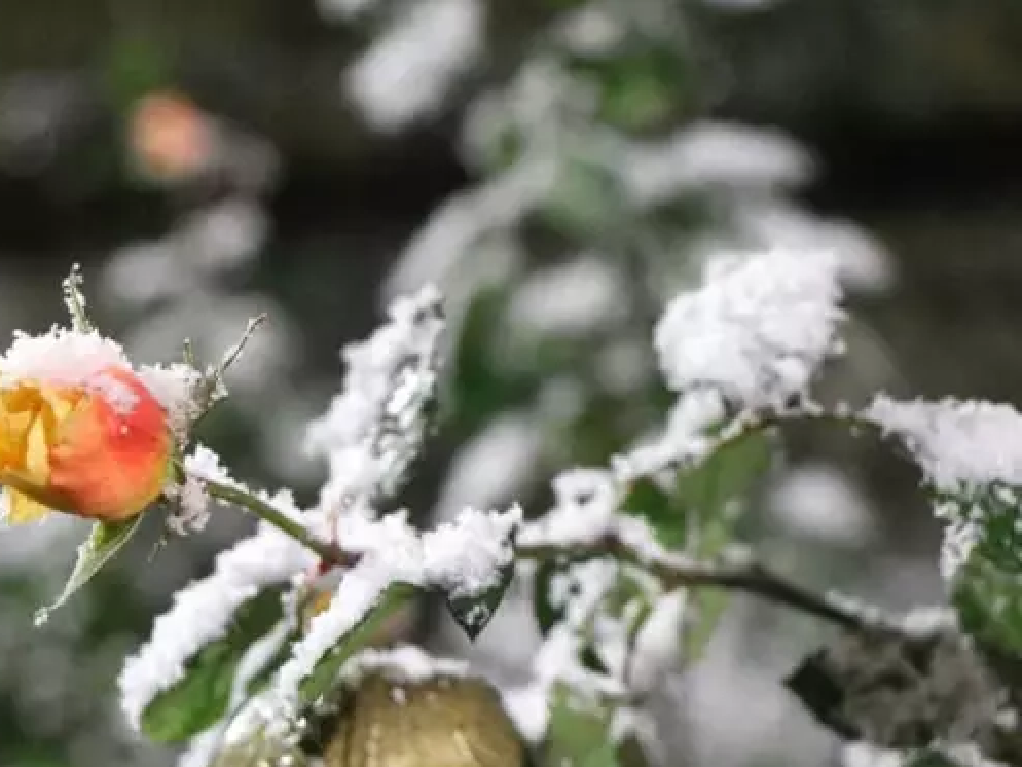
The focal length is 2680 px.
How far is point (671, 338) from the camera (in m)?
0.589
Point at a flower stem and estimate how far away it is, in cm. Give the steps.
Position in the image: (278, 521)
Edges: (192, 473), (352, 564)
Apparent size = √((352 − 192)² + (564 − 473)²) = 184 px
Real size ≈ 3.5 cm
Depth = focal length × real size / apparent size = 2680 × 3.5 / 184 = 51.0 cm
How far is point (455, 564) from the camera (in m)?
0.506
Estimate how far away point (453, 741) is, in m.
0.510
